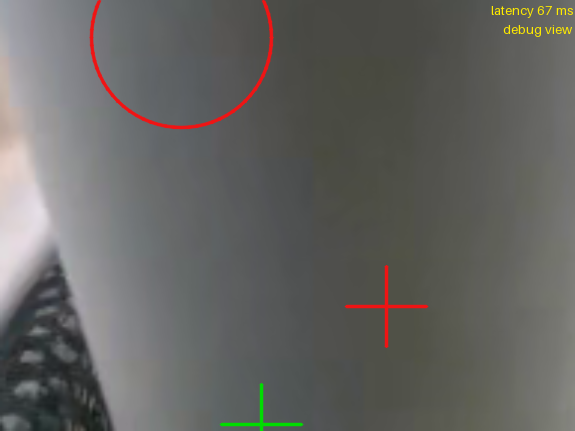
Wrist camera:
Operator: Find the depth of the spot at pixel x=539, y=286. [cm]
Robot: ~4.5 cm
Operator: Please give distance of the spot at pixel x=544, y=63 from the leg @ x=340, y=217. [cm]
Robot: ~1.4 cm
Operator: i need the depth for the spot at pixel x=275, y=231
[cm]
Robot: ~4.0 cm
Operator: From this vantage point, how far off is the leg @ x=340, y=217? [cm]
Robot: ~4.0 cm
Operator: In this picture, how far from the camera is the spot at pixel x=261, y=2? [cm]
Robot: ~3.4 cm
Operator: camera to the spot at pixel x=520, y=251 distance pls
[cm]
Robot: ~4.4 cm
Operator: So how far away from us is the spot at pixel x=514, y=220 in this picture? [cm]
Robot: ~4.2 cm
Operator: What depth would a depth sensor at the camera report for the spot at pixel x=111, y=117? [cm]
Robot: ~4.1 cm
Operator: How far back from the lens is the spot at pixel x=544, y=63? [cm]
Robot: ~3.8 cm
